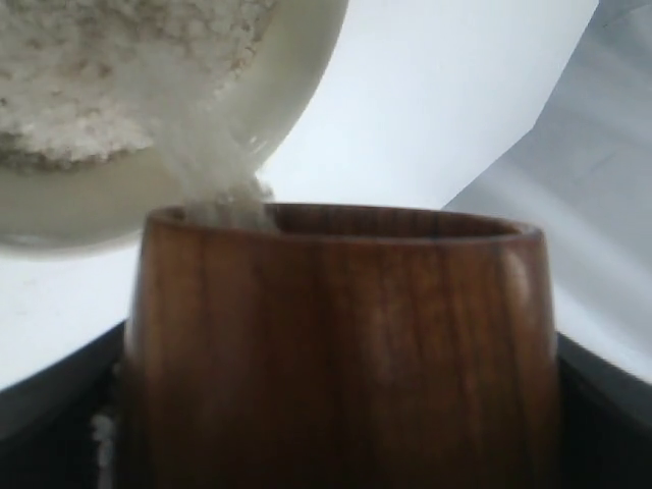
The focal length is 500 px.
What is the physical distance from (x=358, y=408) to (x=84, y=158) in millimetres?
117

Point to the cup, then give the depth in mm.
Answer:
(340, 347), 67 mm

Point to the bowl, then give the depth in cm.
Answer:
[123,199], 15.1 cm

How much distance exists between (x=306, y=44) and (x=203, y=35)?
0.035 meters

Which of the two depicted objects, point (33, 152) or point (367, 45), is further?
point (367, 45)

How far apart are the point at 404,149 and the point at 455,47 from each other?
0.086m

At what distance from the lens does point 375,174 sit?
1.313ft

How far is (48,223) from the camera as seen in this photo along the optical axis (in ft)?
0.420

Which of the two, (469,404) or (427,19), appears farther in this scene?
(427,19)

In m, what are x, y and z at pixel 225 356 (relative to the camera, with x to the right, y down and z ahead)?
(-0.014, 0.018, 0.068)

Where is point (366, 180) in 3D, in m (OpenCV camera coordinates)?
(0.032, -0.034, 0.395)

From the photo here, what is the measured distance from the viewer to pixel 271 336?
0.067 meters

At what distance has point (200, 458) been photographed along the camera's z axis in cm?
6.9

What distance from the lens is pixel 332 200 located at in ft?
1.210

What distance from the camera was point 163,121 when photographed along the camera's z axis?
0.510ft

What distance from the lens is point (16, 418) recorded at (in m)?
0.069

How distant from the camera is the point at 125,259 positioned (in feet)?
0.767

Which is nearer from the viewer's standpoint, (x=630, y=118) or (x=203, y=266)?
(x=203, y=266)

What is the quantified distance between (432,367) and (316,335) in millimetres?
17
